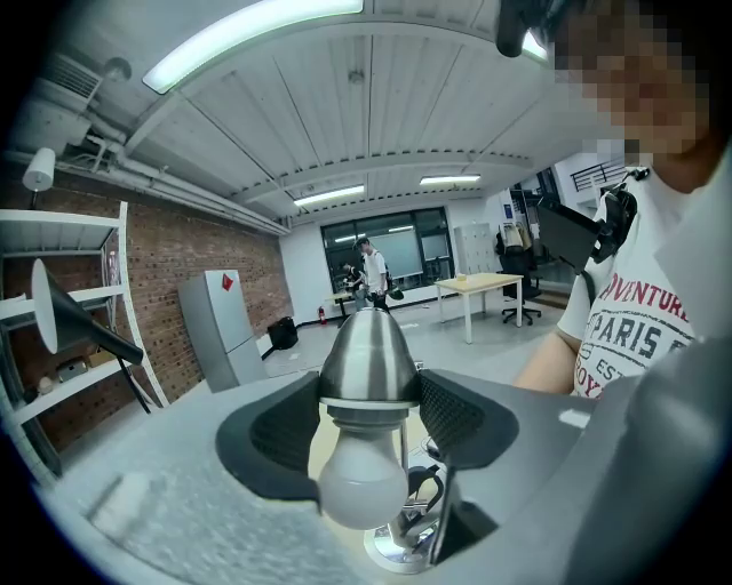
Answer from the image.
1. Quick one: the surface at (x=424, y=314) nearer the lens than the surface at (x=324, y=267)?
yes
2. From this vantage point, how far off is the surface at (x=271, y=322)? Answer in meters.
3.15 m
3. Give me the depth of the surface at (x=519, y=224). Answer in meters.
3.91 m
